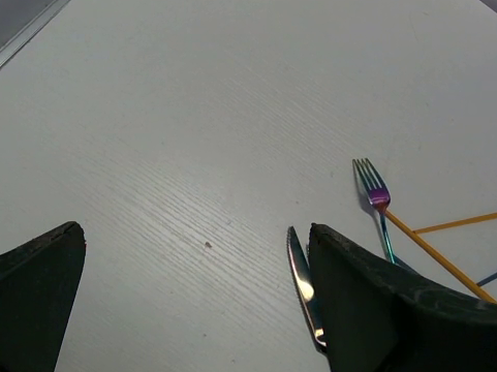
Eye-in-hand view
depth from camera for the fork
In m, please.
0.413 m.
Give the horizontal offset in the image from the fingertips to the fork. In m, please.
0.177 m right.
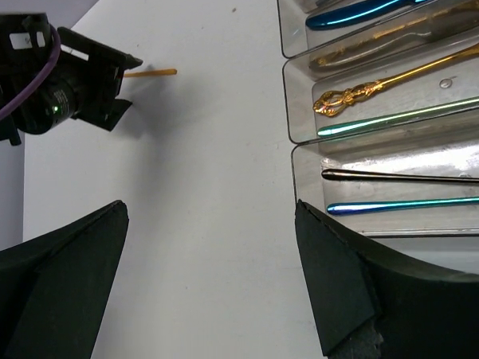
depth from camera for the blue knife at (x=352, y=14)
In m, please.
0.303 m.
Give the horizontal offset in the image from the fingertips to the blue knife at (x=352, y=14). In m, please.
0.131 m right.
